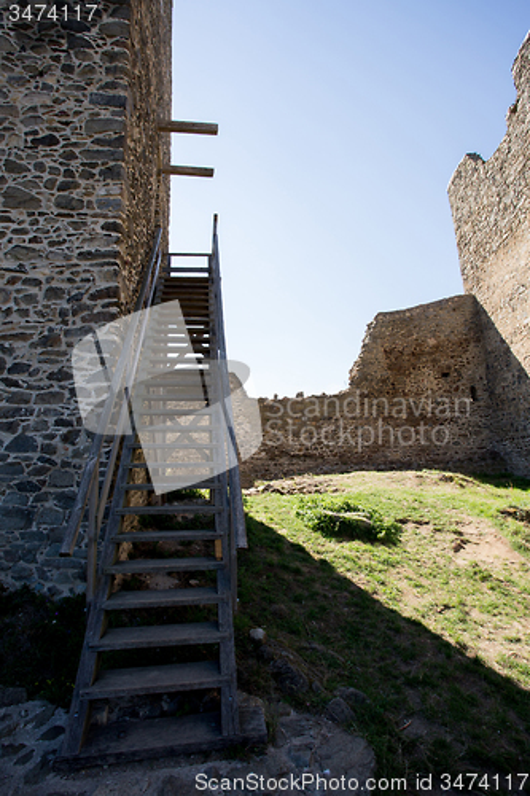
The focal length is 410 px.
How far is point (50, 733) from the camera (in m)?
2.871
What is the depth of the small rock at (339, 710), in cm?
308.4
